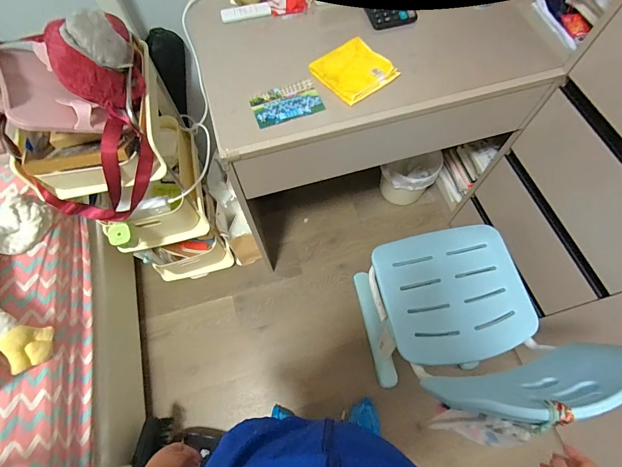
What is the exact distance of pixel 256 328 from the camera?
51.75 inches

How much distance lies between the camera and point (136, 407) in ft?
3.602

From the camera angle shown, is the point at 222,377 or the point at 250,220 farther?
the point at 222,377

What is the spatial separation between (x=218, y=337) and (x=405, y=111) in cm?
104.3

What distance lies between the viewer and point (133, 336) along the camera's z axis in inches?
49.78

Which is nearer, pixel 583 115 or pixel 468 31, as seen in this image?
pixel 583 115

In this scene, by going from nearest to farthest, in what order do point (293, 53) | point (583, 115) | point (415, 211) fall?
point (583, 115) < point (293, 53) < point (415, 211)

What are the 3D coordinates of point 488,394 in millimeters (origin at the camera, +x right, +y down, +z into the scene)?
(318, 288, 603)

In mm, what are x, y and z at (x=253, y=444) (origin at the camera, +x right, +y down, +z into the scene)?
(-61, 223, 356)

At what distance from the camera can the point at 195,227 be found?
108.8 centimetres

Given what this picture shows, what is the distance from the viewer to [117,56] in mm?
697

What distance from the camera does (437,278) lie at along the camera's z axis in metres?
0.922

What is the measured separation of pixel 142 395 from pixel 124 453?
216 millimetres

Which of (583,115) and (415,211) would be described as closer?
(583,115)

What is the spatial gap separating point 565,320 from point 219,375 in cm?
112.8

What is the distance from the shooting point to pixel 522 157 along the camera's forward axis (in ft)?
3.119

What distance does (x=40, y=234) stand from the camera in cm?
94.8

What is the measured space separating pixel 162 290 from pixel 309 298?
59.6cm

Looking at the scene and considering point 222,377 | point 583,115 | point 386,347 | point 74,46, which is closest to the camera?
point 74,46

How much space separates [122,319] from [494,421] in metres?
1.203

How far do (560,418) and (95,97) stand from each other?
101.6 cm

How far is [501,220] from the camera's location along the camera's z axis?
111.6cm

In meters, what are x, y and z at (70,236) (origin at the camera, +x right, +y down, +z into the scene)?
(-0.750, 0.008, 1.049)
